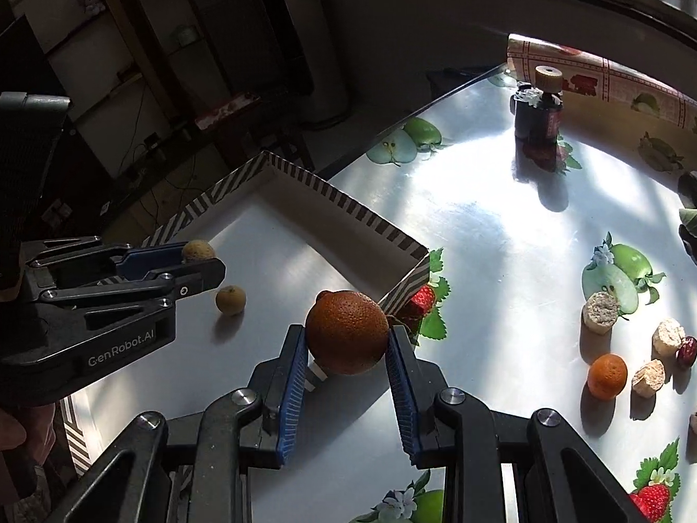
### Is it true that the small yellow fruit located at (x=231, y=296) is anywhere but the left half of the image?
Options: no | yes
no

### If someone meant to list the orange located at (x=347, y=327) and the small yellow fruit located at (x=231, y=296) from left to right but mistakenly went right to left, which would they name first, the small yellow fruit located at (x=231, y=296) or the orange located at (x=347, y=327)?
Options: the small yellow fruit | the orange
the orange

